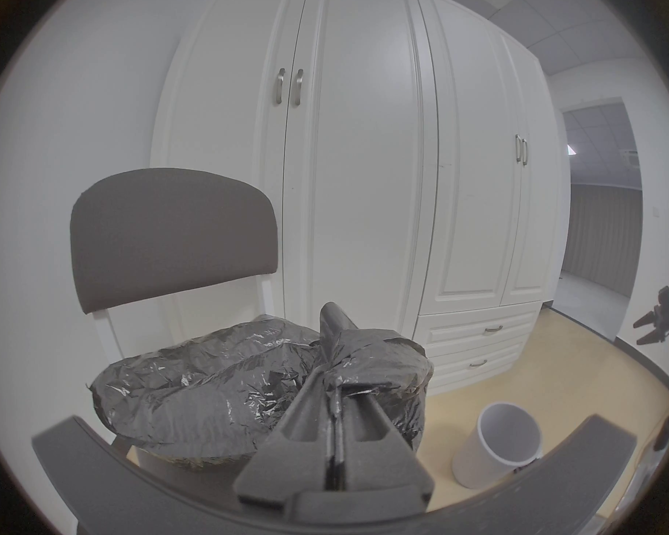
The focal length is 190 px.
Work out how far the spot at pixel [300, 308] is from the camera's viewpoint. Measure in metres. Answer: 0.502 metres from the camera.
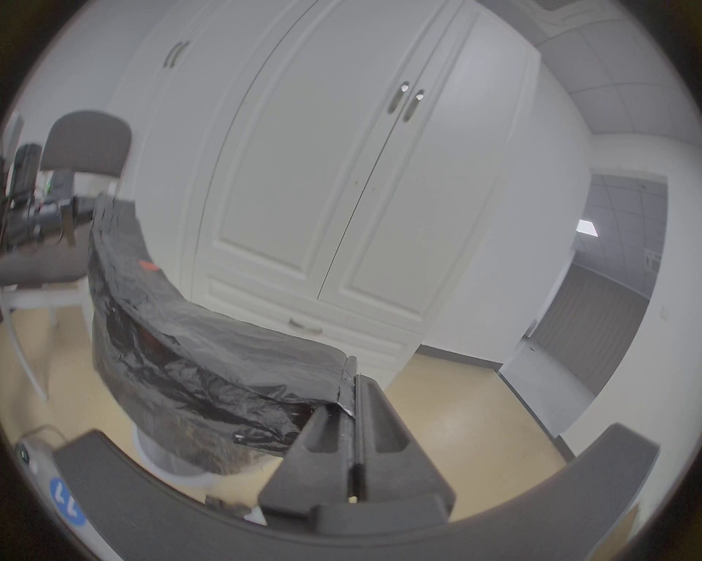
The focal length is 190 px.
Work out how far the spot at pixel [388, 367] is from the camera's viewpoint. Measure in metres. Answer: 0.666 metres from the camera.
